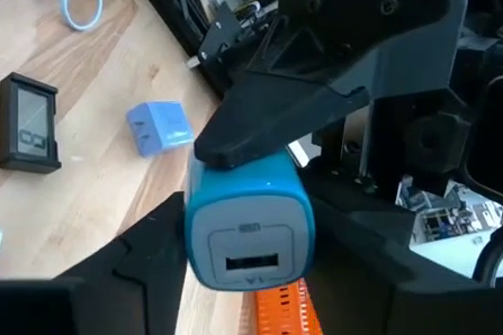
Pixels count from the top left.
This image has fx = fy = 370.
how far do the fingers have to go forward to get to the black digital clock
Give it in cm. 14.5 cm
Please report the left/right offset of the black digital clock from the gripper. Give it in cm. Left: 13.2 cm
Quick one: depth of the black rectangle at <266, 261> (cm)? 8.7 cm
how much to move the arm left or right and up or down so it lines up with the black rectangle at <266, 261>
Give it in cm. Right: 0.3 cm, down: 0.1 cm
